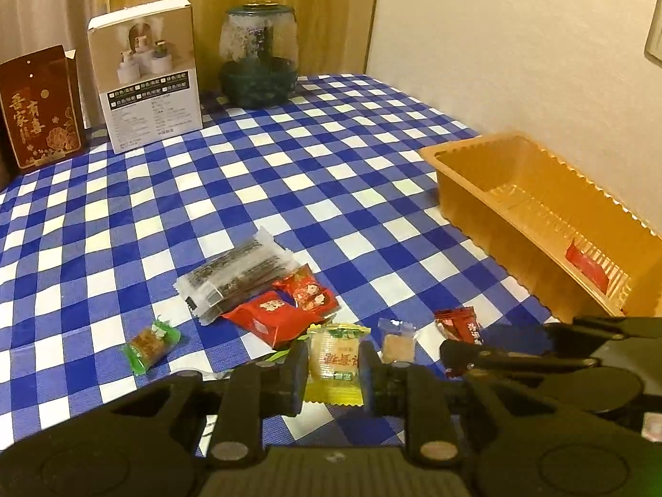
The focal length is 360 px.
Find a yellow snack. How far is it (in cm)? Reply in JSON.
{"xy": [333, 360], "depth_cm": 14.4}
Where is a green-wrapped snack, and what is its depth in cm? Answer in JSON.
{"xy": [150, 344], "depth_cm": 21.1}
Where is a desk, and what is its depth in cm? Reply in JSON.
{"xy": [296, 160], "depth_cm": 40.9}
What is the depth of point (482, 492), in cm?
4.7
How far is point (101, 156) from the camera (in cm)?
39.5
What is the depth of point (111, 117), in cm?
36.5
